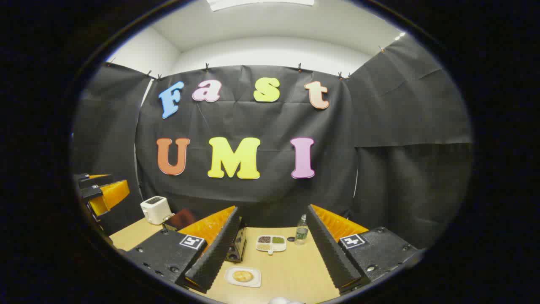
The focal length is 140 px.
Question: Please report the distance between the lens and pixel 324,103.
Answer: About 0.942 metres.

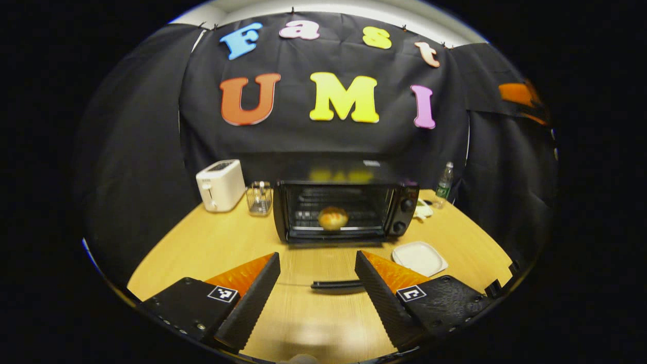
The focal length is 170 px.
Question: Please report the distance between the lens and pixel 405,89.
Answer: About 0.652 metres.

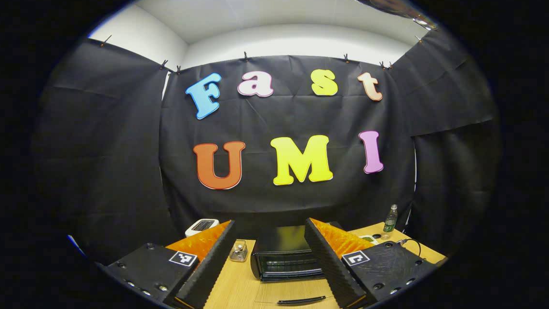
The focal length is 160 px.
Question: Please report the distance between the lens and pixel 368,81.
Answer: About 0.822 metres.

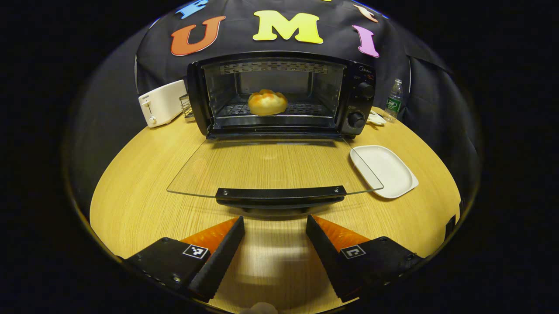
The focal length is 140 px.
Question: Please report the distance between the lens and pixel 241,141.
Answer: About 0.279 metres.

